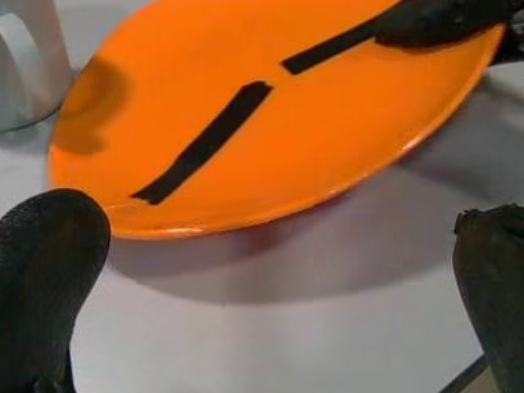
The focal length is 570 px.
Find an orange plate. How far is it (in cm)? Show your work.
Pixel: (331, 125)
Edge pixels: (52, 139), (495, 47)
Apparent size = sqrt((495 - 52)**2 + (139 - 47)**2) = 452 px
Actual size ~ 21.4 cm
Distance = focal length * actual size / apparent size = 570 * 21.4 / 452 = 27.0 cm
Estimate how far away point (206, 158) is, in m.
0.270
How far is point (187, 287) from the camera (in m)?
0.225
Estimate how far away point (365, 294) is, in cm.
21.7
